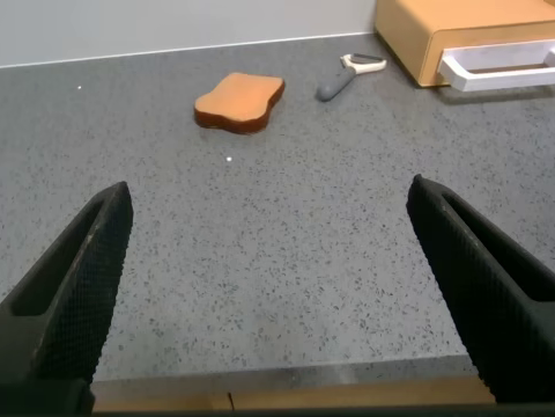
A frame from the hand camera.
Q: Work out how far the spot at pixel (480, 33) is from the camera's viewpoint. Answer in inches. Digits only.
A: 18.6
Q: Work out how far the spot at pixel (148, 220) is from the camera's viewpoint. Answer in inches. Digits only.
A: 14.0
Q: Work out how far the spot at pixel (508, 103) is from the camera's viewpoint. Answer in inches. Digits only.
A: 19.4
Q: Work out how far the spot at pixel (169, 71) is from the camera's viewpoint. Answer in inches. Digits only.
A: 23.0
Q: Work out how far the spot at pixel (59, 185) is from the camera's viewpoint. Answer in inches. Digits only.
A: 15.3
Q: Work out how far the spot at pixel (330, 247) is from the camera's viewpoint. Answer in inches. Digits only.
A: 13.1
